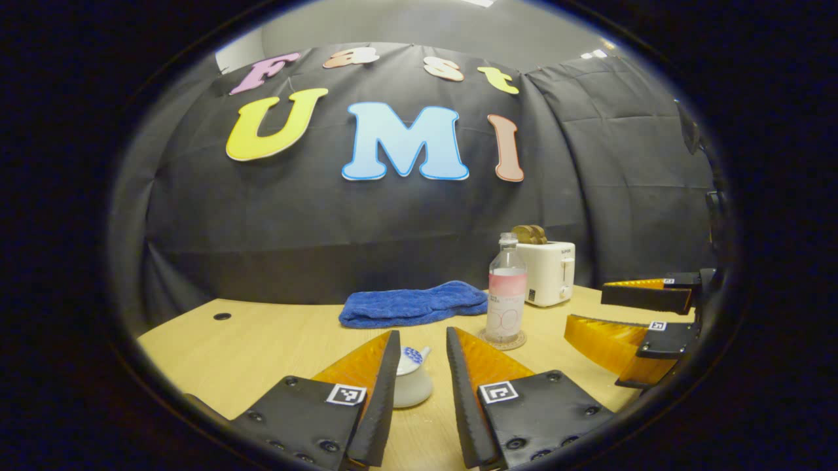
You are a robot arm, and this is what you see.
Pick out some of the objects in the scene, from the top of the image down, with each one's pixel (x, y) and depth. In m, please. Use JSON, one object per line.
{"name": "colorful letter cutout", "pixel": [433, 129], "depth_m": 0.593}
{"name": "colorful letter cutout", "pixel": [508, 169], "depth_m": 0.676}
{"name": "white toaster", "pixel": [550, 266], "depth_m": 0.402}
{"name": "clear plastic bottle", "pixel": [507, 271], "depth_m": 0.291}
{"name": "blue towel", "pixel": [404, 307], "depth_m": 0.442}

